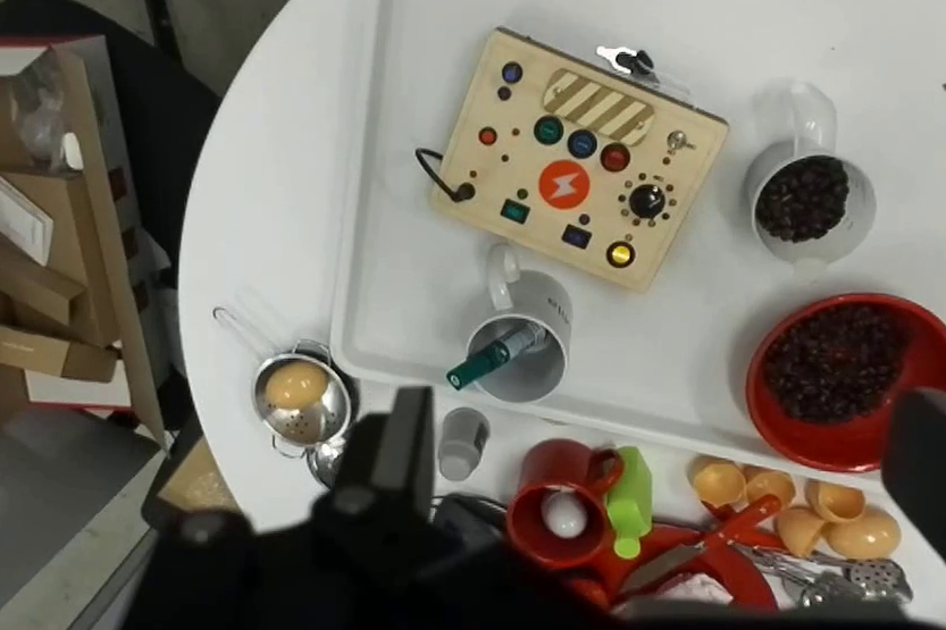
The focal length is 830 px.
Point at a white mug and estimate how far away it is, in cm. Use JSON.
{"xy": [526, 292], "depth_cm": 70.1}
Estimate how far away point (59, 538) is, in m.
1.007
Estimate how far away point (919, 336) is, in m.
0.668
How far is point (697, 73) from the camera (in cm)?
64.2
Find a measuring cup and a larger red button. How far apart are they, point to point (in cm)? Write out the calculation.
Measuring cup: pixel (794, 105), depth ~ 63.8 cm
Larger red button: pixel (561, 178), depth ~ 65.4 cm
Gap in the image plane ~ 18.5 cm
Depth gap = 65.4 - 63.8 = 1.6 cm
Total distance = sqrt(gap in the image plane**2 + depth gap**2) = sqrt(18.5**2 + 1.6**2) = 18.6 cm
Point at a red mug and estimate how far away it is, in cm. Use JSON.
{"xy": [576, 468], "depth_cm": 77.7}
